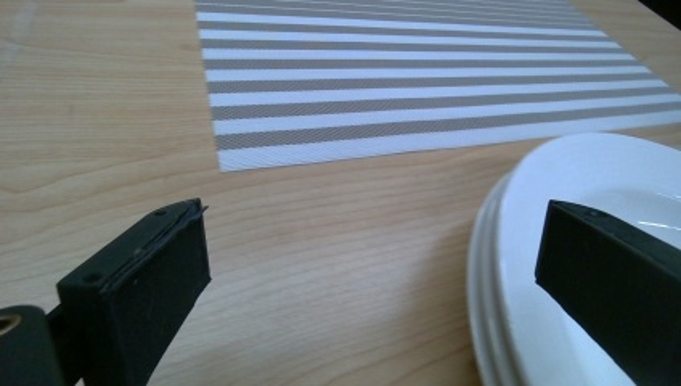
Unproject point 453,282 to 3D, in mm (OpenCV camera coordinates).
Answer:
(55, 43, 170)

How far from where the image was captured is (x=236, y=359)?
130 millimetres

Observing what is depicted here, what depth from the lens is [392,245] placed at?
0.174 meters

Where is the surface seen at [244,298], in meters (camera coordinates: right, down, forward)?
(-0.039, 0.043, 0.143)

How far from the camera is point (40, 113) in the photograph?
0.173 m

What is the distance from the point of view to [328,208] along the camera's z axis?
178 millimetres

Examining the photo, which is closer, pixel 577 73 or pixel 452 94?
pixel 452 94

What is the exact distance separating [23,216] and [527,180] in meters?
0.209

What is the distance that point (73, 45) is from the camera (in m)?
0.205

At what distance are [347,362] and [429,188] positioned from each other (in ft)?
0.347

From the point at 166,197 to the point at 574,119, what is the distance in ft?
1.000

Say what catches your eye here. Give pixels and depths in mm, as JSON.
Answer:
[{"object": "placemat", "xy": [418, 73], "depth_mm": 270}]

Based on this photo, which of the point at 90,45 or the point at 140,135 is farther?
the point at 90,45

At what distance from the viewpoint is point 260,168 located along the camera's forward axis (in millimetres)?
183

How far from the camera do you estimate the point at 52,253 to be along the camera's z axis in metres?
0.137

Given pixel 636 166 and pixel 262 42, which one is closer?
pixel 636 166

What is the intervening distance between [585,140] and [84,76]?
268 mm

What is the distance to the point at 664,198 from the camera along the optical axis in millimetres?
173
